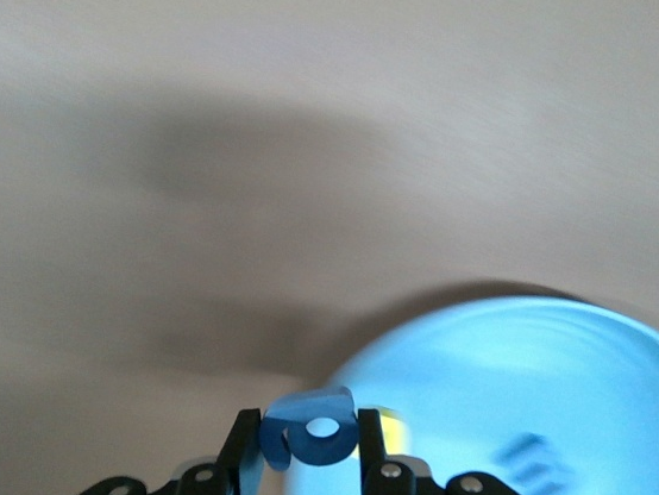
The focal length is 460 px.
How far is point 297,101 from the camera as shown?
0.624 ft

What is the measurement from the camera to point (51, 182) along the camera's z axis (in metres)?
0.201

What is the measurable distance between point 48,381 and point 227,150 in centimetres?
14.4

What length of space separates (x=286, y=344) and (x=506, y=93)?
144 millimetres

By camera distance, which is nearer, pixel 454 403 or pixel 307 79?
pixel 307 79

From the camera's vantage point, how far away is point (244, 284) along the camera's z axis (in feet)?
0.683

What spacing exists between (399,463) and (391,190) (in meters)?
0.114

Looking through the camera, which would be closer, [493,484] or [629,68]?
[493,484]

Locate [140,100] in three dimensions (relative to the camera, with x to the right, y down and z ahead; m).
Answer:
(-0.077, -0.060, 0.192)

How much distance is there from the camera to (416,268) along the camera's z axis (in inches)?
8.02

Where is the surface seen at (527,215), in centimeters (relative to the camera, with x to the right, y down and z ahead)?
(8.6, -1.4, 19.7)

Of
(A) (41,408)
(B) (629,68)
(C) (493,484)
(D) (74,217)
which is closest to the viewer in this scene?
(C) (493,484)

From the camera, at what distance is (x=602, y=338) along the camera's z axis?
0.654 feet

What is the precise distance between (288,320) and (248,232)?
44 millimetres

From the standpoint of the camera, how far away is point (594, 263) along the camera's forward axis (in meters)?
0.200

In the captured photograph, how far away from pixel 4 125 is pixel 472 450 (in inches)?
10.08

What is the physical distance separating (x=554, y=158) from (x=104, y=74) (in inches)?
7.44

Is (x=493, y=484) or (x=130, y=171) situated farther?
(x=130, y=171)

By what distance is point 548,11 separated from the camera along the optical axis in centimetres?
17.9

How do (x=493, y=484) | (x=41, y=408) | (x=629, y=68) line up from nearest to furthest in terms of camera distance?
(x=493, y=484)
(x=629, y=68)
(x=41, y=408)

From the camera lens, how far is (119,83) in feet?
0.626

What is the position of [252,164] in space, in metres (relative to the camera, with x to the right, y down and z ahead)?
(-0.032, -0.035, 0.196)

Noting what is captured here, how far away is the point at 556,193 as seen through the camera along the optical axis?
0.195 m
